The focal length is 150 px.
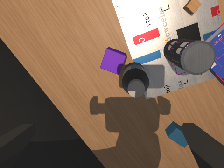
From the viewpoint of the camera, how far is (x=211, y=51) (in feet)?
0.704

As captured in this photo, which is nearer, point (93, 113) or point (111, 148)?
point (93, 113)

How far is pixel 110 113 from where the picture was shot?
0.418 metres

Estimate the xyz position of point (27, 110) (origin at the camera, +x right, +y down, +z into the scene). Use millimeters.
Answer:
(-270, 85, 515)

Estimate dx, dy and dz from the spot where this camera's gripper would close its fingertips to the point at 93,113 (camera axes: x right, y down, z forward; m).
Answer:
(-0.048, 0.050, 0.316)

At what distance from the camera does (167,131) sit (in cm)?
39.8

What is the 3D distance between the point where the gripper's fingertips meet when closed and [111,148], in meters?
0.383

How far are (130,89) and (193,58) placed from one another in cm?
11.1

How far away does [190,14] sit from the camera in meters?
0.318

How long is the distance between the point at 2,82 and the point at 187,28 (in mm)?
541

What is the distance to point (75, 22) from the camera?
1.166 ft

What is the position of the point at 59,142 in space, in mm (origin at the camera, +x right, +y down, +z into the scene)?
(-186, 208, 556)

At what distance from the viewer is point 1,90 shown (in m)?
0.473

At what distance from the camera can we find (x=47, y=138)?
52.2 centimetres

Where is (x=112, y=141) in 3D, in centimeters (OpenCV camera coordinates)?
(0.2, 16.8, 44.5)

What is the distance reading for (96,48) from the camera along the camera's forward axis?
367 mm

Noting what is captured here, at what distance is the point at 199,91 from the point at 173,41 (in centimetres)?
15.9

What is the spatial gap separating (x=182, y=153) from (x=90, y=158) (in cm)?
39.2

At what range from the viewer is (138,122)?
16.40 inches

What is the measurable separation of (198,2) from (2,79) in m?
0.569

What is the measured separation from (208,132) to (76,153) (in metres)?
0.472
